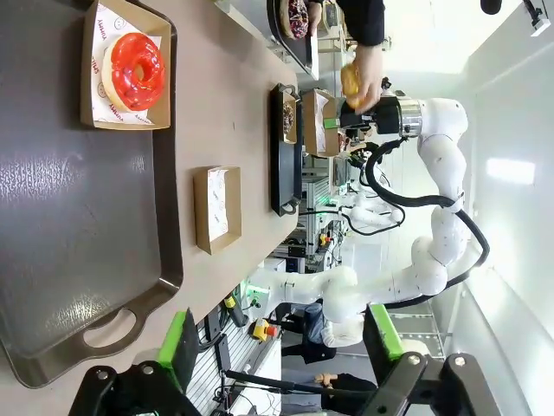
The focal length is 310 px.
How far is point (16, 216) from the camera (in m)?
0.207
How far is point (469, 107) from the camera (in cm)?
358.3
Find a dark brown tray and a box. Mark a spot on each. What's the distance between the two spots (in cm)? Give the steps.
Dark brown tray: pixel (91, 240), depth ~ 29.9 cm
Box: pixel (206, 233), depth ~ 50.8 cm
Gap across the image ~ 8.5 cm
Depth gap = 50.8 - 29.9 = 20.9 cm
Distance = sqrt(gap across the image**2 + depth gap**2) = sqrt(8.5**2 + 20.9**2) = 22.6 cm
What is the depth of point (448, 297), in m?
4.174
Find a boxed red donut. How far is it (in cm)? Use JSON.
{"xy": [125, 64], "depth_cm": 27.8}
